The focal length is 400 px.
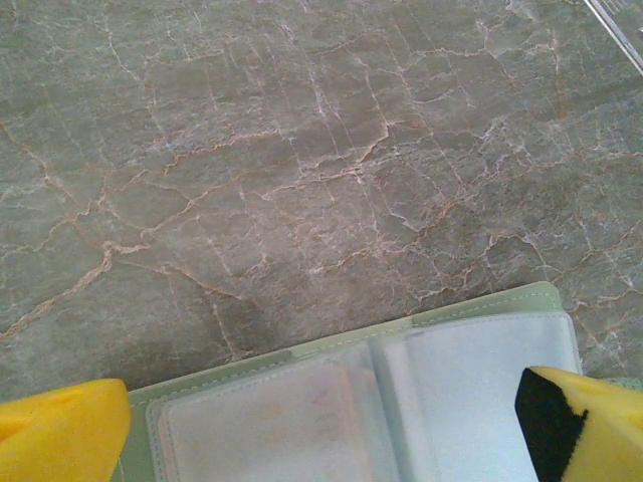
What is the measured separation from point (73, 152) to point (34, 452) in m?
0.095

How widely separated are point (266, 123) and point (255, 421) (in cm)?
10.0

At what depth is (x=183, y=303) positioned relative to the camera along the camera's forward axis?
0.128 metres

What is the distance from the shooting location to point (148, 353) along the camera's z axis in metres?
0.124

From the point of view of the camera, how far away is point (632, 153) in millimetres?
169

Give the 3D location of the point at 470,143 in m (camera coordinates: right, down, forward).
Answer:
(0.061, -0.039, 0.155)

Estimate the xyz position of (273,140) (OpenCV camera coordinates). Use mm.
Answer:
(-15, -36, 140)

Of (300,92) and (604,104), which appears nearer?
(300,92)

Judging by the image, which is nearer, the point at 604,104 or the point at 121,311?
the point at 121,311

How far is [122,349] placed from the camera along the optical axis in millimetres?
122

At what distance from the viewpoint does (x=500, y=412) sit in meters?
0.132

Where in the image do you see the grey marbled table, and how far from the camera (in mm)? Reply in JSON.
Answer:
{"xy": [302, 151], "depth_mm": 142}

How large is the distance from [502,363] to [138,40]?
16.7 cm

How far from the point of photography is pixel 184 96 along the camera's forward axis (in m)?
0.136

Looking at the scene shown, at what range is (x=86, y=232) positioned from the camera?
0.410 feet

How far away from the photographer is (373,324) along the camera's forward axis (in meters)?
0.138

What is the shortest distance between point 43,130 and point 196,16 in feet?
0.214

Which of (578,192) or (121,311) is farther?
(578,192)
